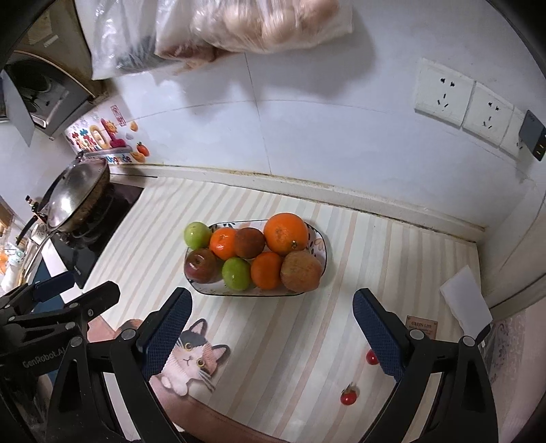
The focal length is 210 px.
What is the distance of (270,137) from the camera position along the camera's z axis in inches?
15.09

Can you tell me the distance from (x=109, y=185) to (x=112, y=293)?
61.9 centimetres

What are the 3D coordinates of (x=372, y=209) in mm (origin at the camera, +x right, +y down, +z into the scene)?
(218, -49, 419)

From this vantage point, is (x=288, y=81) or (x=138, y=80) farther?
(x=138, y=80)

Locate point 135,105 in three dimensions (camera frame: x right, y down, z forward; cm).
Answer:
(-35.6, -33.1, 39.5)

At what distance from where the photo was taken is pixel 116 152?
2.035 feet

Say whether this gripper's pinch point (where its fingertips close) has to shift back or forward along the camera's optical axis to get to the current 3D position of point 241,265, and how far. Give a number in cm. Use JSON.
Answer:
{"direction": "forward", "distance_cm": 21.7}

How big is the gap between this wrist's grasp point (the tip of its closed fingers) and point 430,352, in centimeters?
9.7

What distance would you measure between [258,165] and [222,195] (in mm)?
128

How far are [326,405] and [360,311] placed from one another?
10.80 inches

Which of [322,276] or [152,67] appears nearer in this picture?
[152,67]

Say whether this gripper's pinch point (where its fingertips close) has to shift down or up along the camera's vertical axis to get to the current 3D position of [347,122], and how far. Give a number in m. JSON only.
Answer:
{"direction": "up", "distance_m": 0.214}

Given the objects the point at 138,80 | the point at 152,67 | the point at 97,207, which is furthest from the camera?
the point at 97,207

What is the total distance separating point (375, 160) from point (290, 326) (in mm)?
328

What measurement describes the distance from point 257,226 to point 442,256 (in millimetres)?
410

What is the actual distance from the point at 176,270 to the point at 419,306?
49.6 cm

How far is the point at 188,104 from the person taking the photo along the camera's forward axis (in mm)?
365

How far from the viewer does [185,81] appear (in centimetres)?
31.5

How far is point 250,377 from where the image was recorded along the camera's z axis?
287 millimetres

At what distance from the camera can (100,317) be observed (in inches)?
14.63

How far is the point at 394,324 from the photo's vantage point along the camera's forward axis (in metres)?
0.073

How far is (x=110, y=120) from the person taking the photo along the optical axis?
1.533 ft

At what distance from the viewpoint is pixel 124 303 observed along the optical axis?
0.389 meters

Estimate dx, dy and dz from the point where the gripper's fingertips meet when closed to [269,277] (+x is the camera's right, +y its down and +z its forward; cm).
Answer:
(-0.4, 3.5, 19.8)

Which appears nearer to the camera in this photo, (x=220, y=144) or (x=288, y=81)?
(x=288, y=81)

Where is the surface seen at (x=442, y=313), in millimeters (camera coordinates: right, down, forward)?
(325, 156, 281)

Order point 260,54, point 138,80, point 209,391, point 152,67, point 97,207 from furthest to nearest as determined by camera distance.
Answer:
point 97,207 > point 138,80 > point 209,391 > point 260,54 > point 152,67
